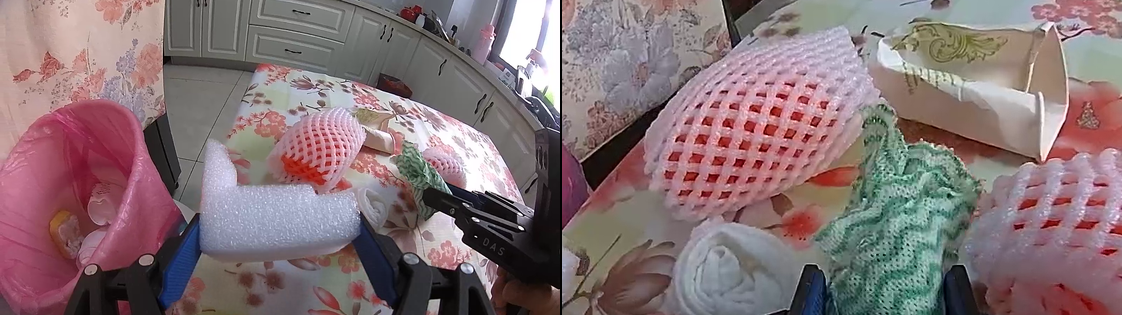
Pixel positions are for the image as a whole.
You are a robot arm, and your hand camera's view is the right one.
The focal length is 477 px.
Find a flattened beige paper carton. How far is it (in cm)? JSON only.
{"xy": [981, 88], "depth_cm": 22.3}
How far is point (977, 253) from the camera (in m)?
0.126
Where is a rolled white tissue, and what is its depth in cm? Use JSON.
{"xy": [726, 281], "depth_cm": 16.2}
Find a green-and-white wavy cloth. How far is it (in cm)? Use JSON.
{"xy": [896, 242], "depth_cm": 12.0}
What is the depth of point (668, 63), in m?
0.622
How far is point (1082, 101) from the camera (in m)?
0.246
